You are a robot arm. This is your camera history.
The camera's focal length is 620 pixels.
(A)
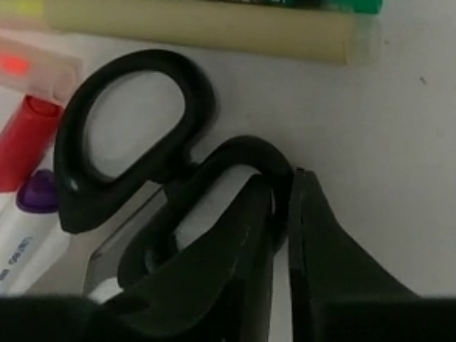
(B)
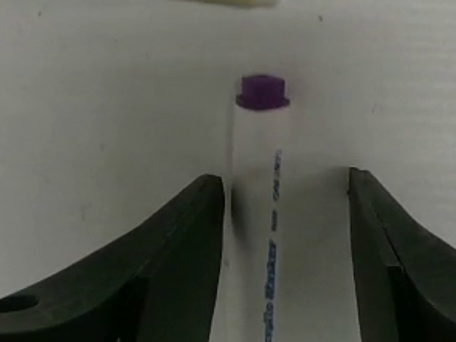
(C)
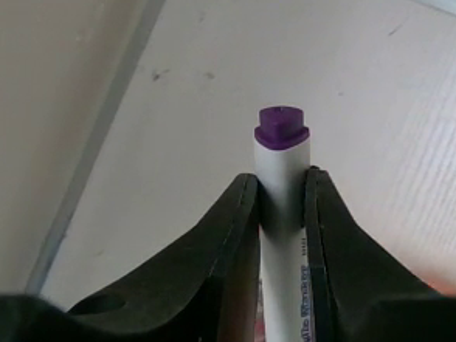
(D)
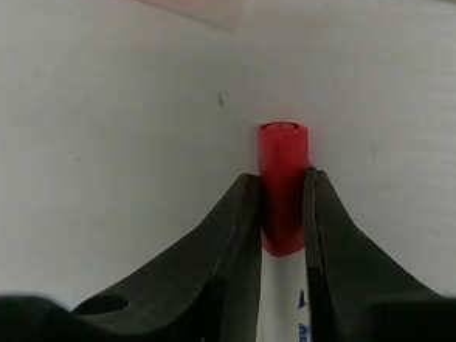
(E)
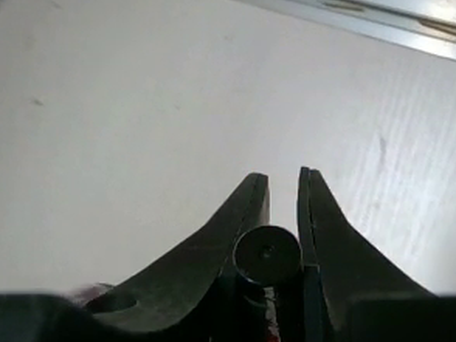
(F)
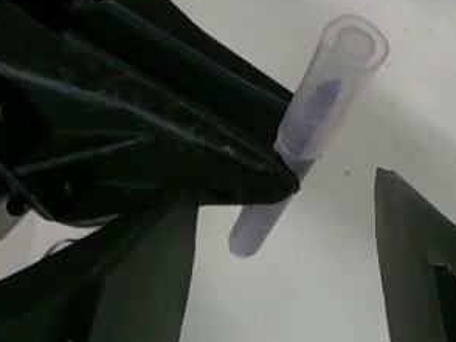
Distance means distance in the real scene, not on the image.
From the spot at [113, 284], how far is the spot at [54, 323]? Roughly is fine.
19 millimetres

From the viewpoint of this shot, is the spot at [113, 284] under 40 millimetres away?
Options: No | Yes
No

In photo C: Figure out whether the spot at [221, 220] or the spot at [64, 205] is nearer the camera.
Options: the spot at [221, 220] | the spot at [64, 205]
the spot at [221, 220]

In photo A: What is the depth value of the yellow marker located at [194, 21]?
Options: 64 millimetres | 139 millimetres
139 millimetres

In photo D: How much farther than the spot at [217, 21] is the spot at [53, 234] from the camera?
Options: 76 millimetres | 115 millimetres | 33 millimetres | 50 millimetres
33 millimetres

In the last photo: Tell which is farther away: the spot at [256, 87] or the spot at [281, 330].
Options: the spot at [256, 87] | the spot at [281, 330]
the spot at [281, 330]

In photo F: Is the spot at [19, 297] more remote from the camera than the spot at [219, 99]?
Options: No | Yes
No

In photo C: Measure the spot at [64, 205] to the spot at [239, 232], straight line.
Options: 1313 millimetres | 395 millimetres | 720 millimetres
395 millimetres

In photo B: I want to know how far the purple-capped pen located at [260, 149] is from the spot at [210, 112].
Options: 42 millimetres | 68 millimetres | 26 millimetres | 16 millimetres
16 millimetres

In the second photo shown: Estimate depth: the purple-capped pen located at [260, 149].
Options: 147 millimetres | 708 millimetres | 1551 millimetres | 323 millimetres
147 millimetres

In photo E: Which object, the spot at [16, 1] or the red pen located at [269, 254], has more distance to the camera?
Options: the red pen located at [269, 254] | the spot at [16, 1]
the spot at [16, 1]

